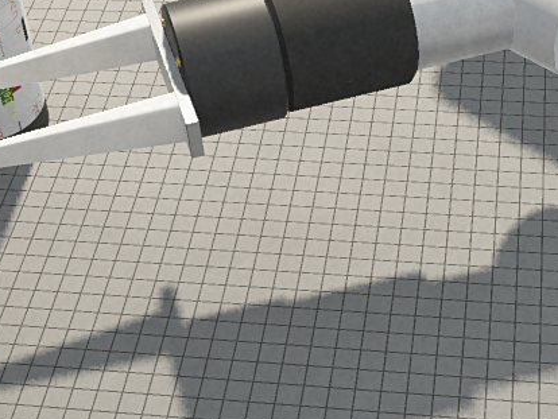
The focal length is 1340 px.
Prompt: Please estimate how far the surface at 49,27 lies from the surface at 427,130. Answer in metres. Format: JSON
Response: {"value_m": 0.256}

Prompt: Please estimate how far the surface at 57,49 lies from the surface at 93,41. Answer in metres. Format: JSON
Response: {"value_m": 0.017}

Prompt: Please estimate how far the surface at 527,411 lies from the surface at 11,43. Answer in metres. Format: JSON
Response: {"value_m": 0.331}

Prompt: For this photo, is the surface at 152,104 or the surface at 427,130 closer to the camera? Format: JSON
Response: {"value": "surface at 152,104"}

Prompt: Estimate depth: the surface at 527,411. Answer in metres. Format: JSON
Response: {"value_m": 0.604}

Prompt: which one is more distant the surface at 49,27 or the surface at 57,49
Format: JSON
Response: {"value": "surface at 49,27"}

